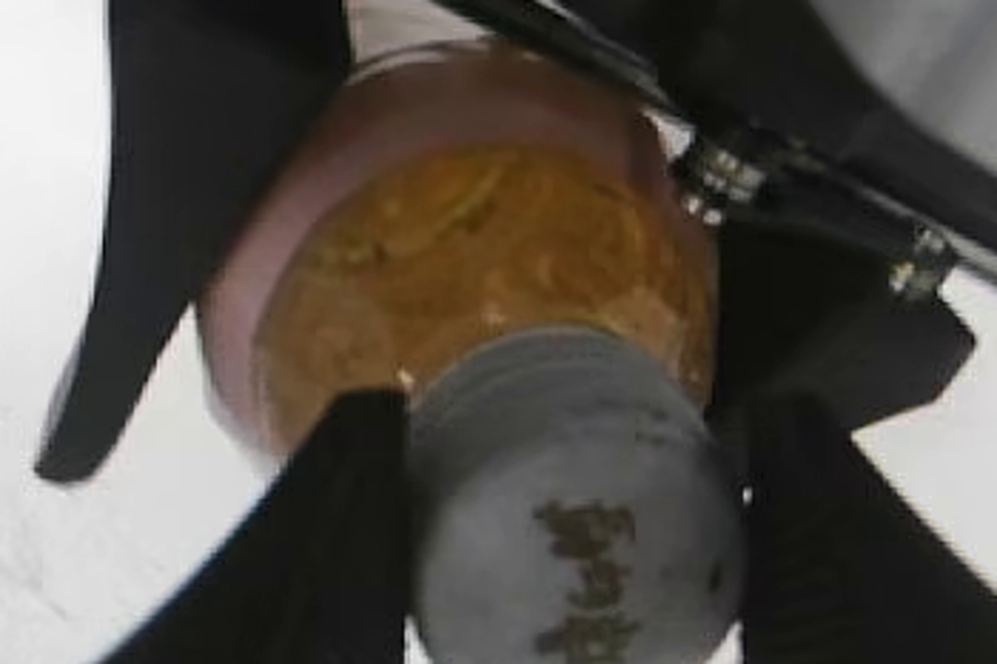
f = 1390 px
Measured at the fingertips, my distance to the grey cap at (576, 540) is 1.0 centimetres.
